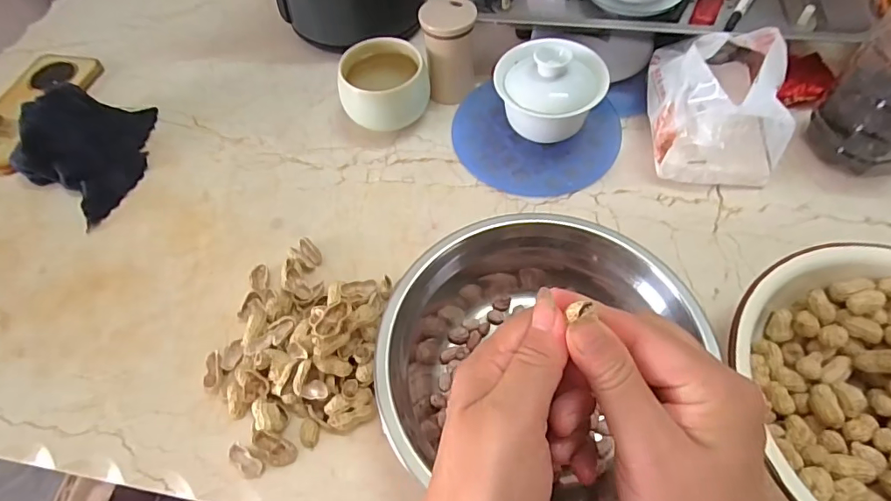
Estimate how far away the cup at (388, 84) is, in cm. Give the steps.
Endpoints: (383, 37), (383, 131)
Physical size ≈ 8.9 cm
Size in the image = 131 - 37 = 94 px
Focal length ≈ 490 px
Distance from the camera = focal length × physical size / size in the image = 490 × 8.9 / 94 = 46.4 cm
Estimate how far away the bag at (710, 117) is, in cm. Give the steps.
Endpoints: (720, 32), (720, 184)
Physical size ≈ 13.1 cm
Size in the image = 184 - 32 = 152 px
Distance from the camera = focal length × physical size / size in the image = 490 × 13.1 / 152 = 42.2 cm
